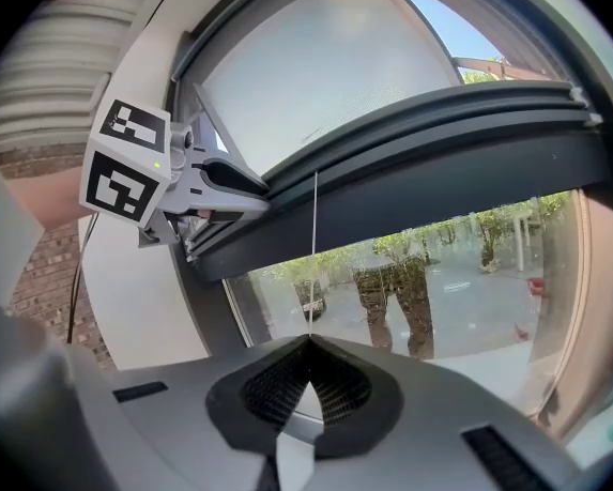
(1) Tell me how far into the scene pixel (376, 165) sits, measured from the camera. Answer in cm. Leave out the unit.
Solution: 14.8
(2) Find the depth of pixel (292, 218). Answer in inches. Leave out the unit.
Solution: 8.6
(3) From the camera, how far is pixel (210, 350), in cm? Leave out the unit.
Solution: 38.2
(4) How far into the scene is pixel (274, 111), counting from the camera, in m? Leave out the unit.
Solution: 0.485
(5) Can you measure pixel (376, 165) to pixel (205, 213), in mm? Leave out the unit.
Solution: 175
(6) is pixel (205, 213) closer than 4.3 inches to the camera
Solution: nope
